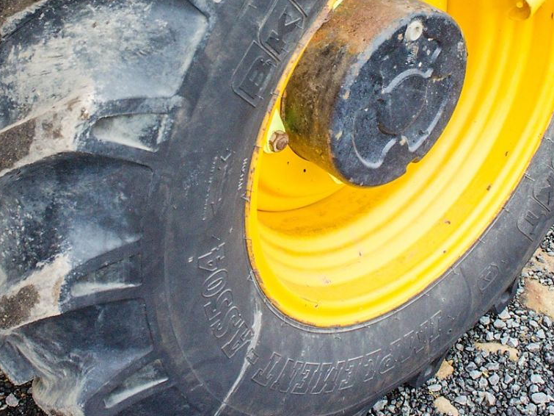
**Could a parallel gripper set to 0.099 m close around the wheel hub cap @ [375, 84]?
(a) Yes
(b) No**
b

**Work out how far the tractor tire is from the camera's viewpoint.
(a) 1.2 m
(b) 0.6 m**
a

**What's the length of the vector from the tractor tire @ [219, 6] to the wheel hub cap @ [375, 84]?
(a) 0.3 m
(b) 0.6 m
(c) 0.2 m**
a

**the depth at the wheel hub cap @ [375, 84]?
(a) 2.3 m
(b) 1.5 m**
b

